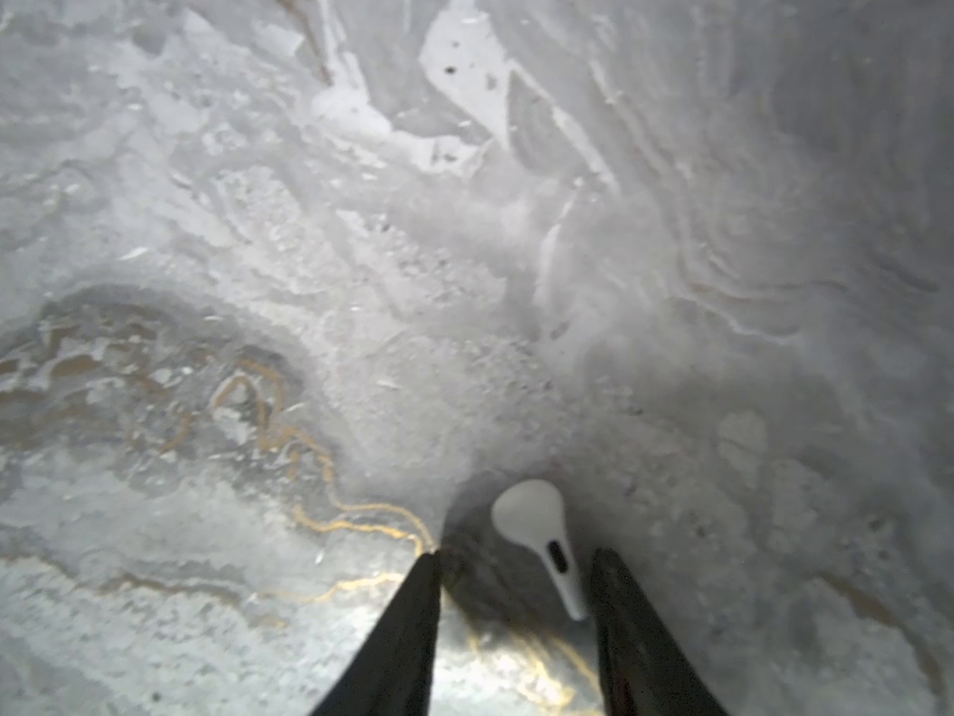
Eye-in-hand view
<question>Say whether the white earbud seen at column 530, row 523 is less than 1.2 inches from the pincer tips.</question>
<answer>Yes</answer>
